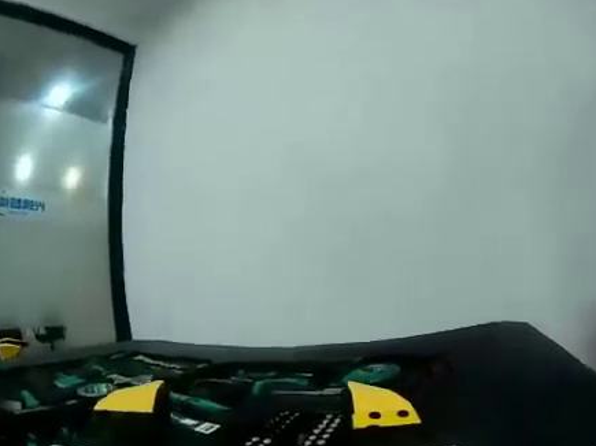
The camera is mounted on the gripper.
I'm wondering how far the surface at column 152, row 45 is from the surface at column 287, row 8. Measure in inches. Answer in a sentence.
The straight-line distance between the surface at column 287, row 8 and the surface at column 152, row 45 is 31.7 inches.

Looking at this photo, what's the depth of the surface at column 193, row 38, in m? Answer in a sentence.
The surface at column 193, row 38 has a depth from the camera of 0.954 metres.

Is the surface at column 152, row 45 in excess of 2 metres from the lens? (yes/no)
No

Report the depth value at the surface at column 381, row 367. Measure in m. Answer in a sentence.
Measured from the camera, the surface at column 381, row 367 is 0.267 metres away.

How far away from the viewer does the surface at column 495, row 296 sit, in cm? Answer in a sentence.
The z-distance from the camera to the surface at column 495, row 296 is 45.1 centimetres.

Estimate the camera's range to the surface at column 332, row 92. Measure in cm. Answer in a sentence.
The surface at column 332, row 92 lies at roughly 65.2 centimetres from the camera.

